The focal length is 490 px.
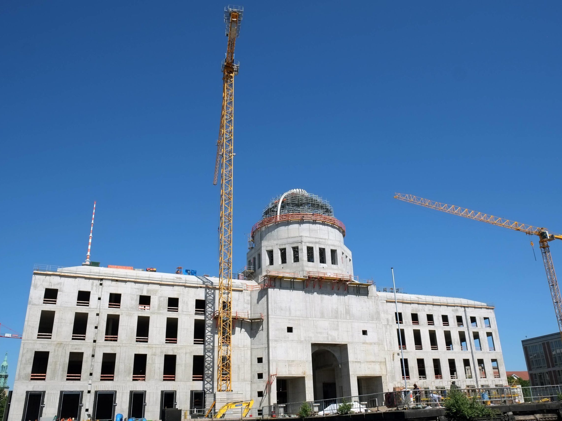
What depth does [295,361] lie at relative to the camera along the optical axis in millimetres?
64843

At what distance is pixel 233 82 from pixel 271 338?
128 feet

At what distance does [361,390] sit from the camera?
70.4 meters

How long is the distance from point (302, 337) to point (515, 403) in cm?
2986

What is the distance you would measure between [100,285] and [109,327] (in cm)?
895

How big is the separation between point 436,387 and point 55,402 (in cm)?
5328

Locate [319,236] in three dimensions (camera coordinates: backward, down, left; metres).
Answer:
(-74.70, 4.04, -5.98)

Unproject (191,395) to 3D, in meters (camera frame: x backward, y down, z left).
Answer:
(-61.03, 23.11, 11.09)

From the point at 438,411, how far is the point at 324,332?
31.5 m

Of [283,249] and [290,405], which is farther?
[283,249]

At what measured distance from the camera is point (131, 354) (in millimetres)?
60446

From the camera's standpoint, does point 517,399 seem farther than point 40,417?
No

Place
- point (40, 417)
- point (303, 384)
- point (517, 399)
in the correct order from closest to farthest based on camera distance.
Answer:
point (517, 399) → point (40, 417) → point (303, 384)

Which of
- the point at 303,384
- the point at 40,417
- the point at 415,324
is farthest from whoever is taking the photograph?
the point at 415,324

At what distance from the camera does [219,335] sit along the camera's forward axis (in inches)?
2527

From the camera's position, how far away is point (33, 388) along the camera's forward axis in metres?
55.2

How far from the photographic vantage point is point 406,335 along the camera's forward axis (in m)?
76.8

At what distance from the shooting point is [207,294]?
221ft

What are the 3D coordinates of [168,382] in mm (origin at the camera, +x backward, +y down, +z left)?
(-60692, 21369, 13952)

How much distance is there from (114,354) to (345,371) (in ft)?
101

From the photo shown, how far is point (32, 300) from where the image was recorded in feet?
193

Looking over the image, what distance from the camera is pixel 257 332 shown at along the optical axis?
218ft
